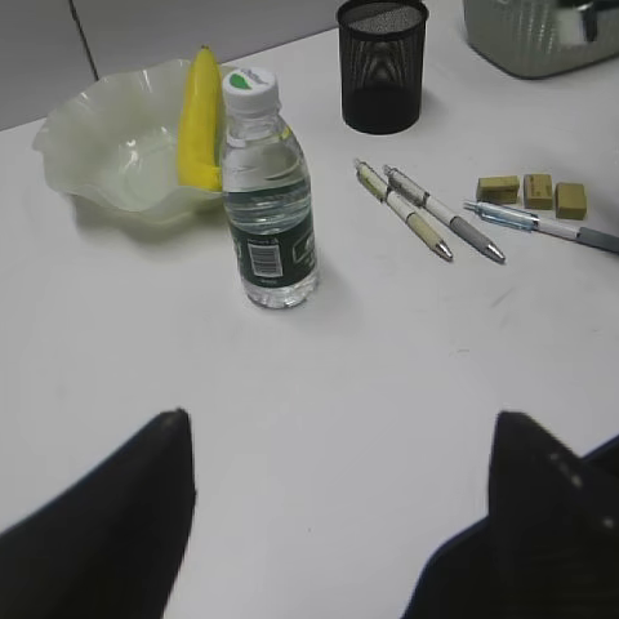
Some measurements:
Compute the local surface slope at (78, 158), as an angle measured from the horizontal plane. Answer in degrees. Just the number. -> 63
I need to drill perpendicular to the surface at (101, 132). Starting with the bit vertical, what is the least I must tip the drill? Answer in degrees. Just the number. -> 60
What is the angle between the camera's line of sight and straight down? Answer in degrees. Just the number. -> 41
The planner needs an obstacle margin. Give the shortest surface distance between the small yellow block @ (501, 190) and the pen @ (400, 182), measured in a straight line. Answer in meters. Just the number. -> 0.028
